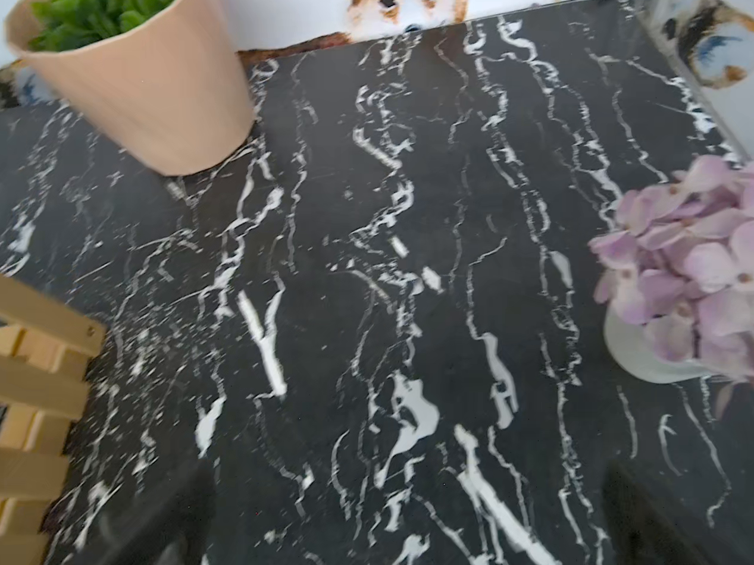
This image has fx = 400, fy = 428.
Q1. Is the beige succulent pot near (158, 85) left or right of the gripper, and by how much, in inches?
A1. For the beige succulent pot: 6.9 inches to the left.

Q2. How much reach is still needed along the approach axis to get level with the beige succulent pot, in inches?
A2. 9.1 inches along the approach axis.

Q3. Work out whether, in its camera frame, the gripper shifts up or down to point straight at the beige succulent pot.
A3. The gripper should go up.

